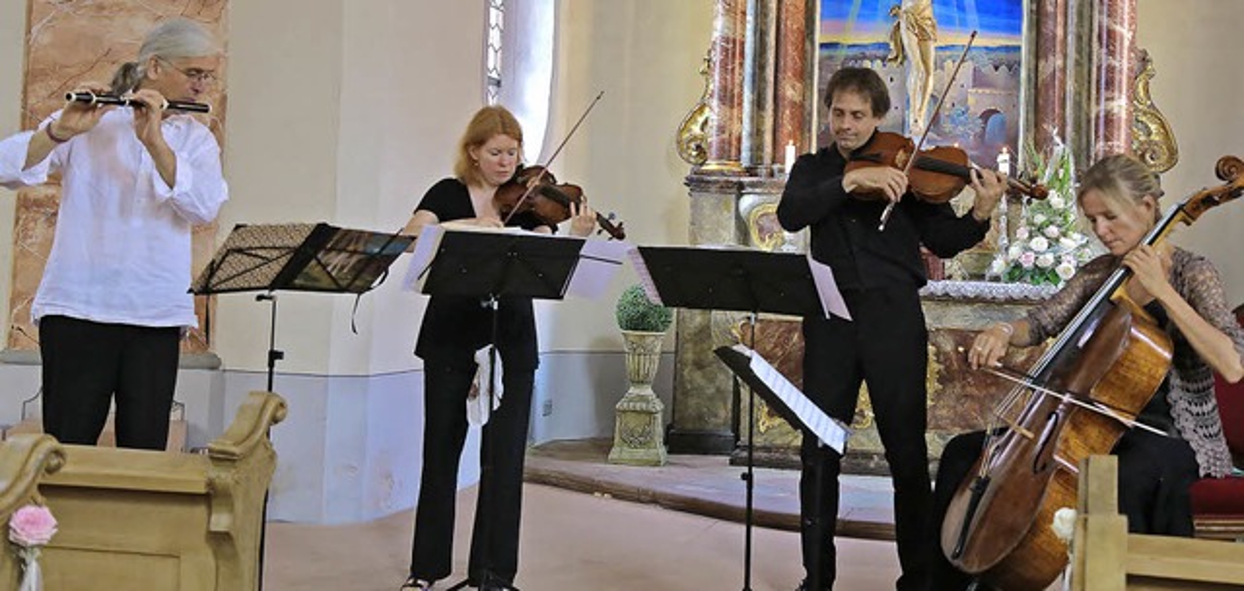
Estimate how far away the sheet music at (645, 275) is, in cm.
375.0
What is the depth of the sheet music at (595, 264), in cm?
381.2
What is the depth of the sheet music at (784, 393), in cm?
344.3
